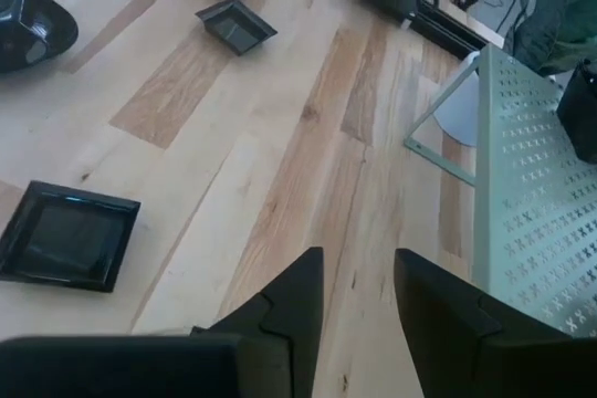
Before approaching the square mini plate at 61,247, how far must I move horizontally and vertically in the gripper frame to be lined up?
Left by 17.0 centimetres, down by 4.5 centimetres.
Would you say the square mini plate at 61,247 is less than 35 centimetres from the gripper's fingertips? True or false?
True.
